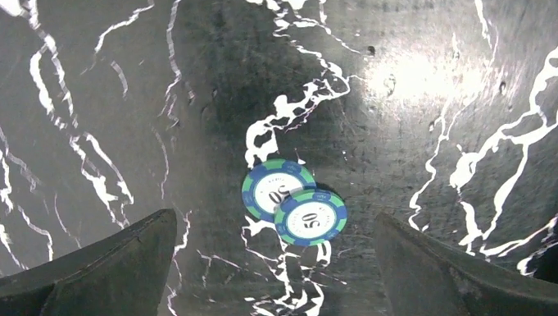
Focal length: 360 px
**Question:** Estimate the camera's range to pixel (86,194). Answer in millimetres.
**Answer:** Approx. 192 mm.

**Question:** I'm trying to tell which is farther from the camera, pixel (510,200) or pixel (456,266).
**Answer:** Pixel (510,200).

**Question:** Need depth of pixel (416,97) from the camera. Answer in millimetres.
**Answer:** Approx. 164 mm.

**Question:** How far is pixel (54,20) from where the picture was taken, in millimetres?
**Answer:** Approx. 150 mm.

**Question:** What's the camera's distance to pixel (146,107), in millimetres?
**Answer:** Approx. 168 mm.

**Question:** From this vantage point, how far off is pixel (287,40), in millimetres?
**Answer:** Approx. 153 mm.

